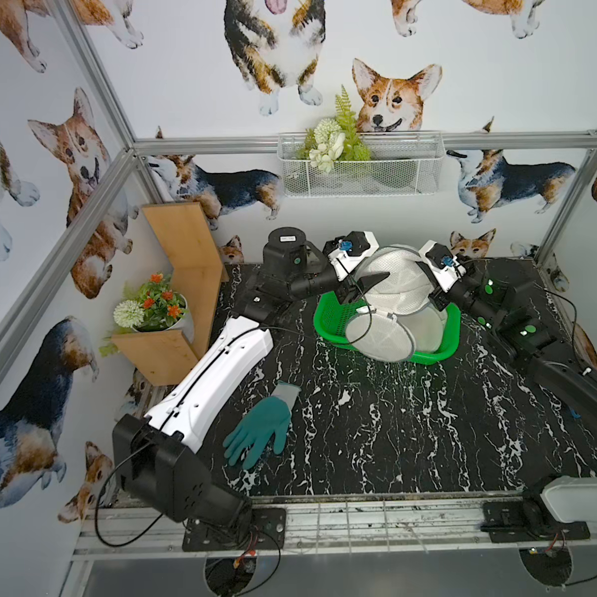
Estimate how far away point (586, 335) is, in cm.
107.6
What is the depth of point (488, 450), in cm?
85.9
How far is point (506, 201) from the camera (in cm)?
111.8
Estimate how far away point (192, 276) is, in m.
1.11
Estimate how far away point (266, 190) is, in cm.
106.4
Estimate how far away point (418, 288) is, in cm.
75.4
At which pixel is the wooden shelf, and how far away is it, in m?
(186, 239), 1.050 m
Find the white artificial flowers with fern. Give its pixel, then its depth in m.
(331, 141), 0.807 m
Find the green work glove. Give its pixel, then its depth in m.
(266, 416), 0.911 m
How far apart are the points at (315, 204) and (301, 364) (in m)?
0.47
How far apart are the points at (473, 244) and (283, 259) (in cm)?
87.9
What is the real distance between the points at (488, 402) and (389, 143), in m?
0.69
